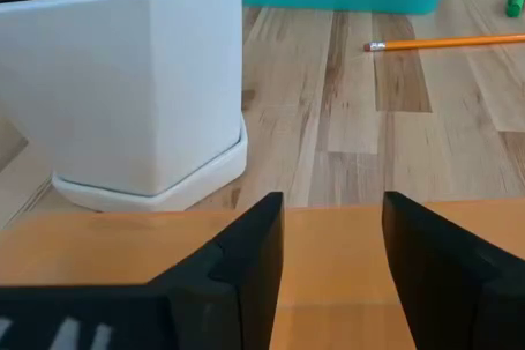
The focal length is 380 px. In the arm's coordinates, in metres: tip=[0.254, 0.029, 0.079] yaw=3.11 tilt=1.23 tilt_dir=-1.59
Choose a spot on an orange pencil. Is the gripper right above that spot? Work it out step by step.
Orange pencil: pixel (484, 39)
Spot straight below the gripper: (333, 340)
Offset right in the picture: about 0.167 m
Offset up in the picture: about 0.278 m
Picture right, in the arm's axes = (cos(yaw), sin(yaw)) = (cos(3.11), sin(3.11)) = (-1.000, 0.032)
Picture up, in the arm's axes = (-sin(yaw), cos(yaw)) = (-0.032, -1.000)
Move = offset right * picture right + offset up * picture up = 0.167 * (-1.000, 0.032) + 0.278 * (-0.032, -1.000) = (-0.176, -0.273) m
Target = tip + move = (0.254, 0.029) + (-0.176, -0.273) = (0.078, -0.244) m
Distance to move = sqrt((-0.176)^2 + (-0.273)^2) = 0.325 m
Lined up (within 0.02 m)? 0.325 >= 0.02, so no
